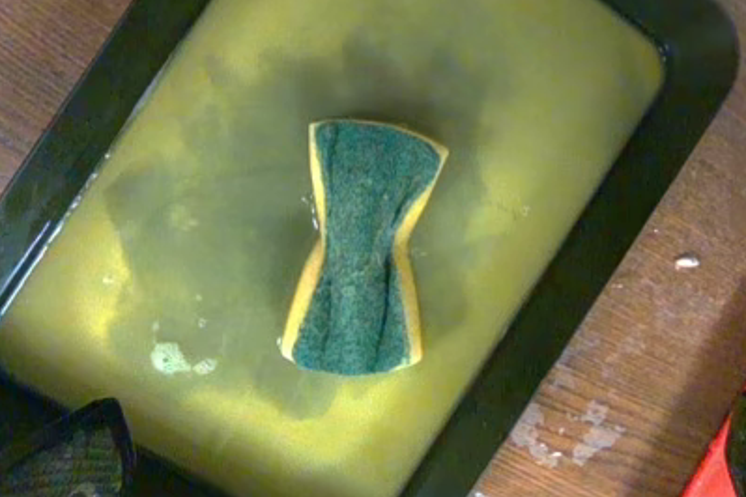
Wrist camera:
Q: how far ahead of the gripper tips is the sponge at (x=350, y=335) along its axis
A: about 10.7 cm
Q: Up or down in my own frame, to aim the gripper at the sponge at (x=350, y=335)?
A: down
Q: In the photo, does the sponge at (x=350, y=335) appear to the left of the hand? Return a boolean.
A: true
